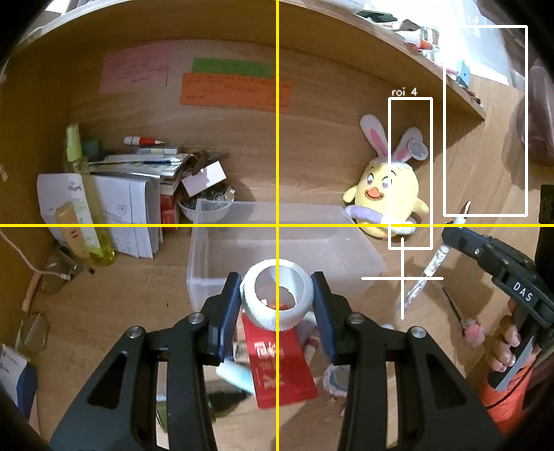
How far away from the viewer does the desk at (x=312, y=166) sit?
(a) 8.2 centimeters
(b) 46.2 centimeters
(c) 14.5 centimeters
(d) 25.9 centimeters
b
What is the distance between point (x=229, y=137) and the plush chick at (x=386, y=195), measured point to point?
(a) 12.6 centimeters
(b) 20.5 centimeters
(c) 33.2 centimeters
c
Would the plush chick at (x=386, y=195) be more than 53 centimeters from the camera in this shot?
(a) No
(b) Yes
a
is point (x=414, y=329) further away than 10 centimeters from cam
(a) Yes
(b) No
b
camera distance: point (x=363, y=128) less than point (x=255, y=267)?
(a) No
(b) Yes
a
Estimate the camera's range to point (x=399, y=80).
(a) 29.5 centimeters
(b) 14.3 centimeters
a
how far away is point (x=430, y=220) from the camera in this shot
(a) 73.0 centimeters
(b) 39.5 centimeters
b
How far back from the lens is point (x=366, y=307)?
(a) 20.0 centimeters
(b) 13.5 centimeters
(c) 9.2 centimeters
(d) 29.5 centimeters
d
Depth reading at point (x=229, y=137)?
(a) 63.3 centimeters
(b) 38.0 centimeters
b
